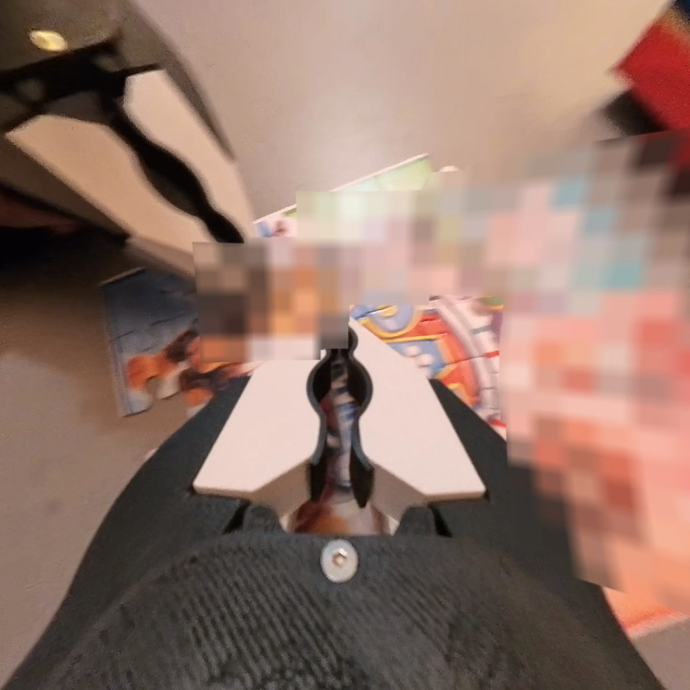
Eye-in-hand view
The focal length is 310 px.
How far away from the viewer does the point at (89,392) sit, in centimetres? about 16.1 cm
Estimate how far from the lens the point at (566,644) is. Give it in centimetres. about 4.2 cm
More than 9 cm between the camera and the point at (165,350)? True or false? true
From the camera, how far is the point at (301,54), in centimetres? about 20.8 cm
